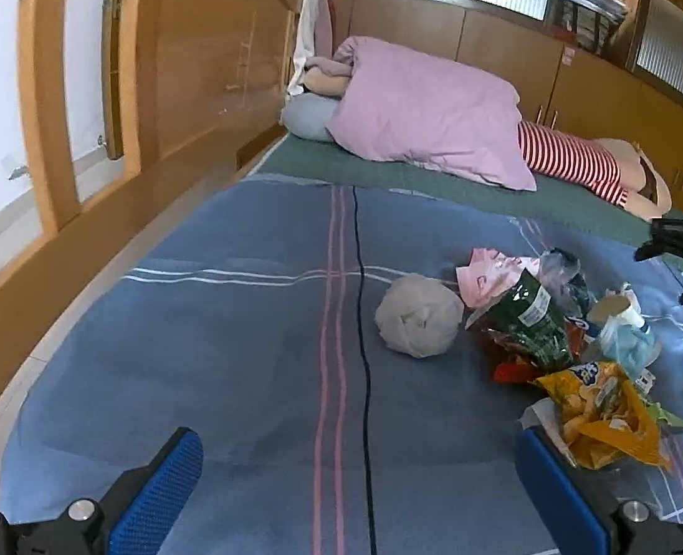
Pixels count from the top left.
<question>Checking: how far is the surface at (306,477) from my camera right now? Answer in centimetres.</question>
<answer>about 23 cm</answer>
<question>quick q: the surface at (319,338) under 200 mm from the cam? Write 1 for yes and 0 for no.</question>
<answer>0</answer>
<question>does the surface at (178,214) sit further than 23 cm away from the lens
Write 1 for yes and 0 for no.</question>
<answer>1</answer>
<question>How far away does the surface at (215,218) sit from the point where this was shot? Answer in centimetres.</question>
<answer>about 51 cm</answer>
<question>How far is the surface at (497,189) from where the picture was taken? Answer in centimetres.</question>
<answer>about 79 cm</answer>
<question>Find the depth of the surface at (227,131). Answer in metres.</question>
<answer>about 0.62 m</answer>
